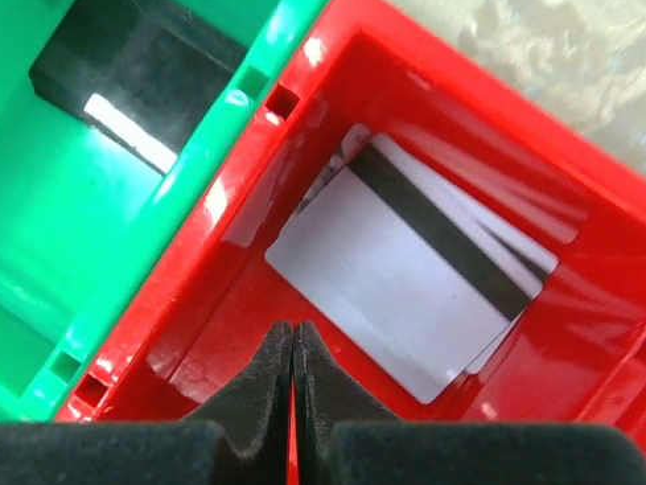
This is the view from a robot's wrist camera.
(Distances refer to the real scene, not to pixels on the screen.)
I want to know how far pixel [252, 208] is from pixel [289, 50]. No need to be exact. 4 cm.
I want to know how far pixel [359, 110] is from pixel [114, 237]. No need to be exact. 11 cm.
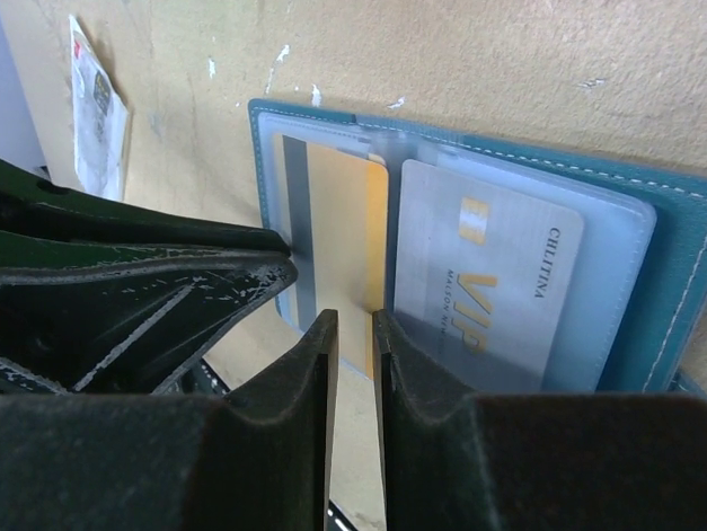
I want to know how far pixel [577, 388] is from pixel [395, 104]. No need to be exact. 9 cm.
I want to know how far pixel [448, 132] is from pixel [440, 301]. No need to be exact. 5 cm.
